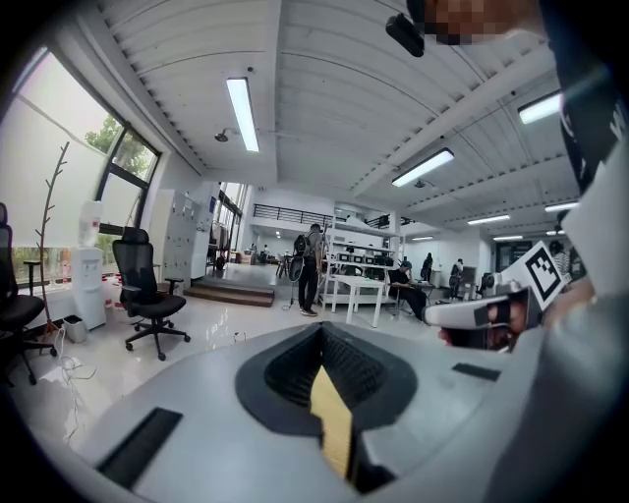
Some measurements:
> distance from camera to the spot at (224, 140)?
roughly 160.4 cm
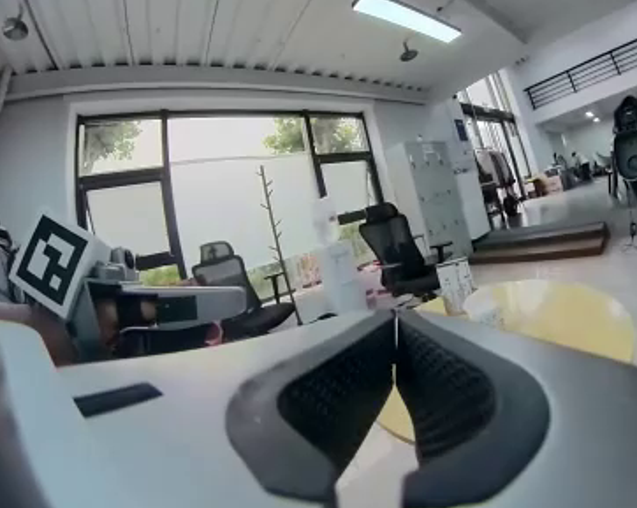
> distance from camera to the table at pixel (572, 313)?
roughly 43.1 cm
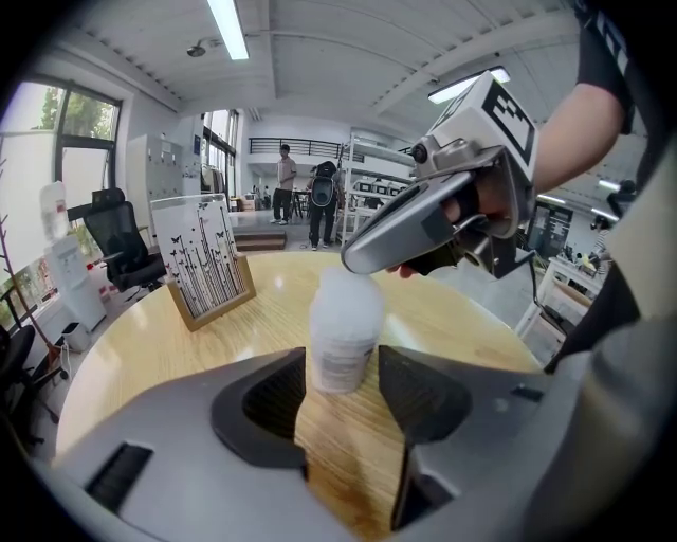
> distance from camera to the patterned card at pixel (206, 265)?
roughly 14.9 cm
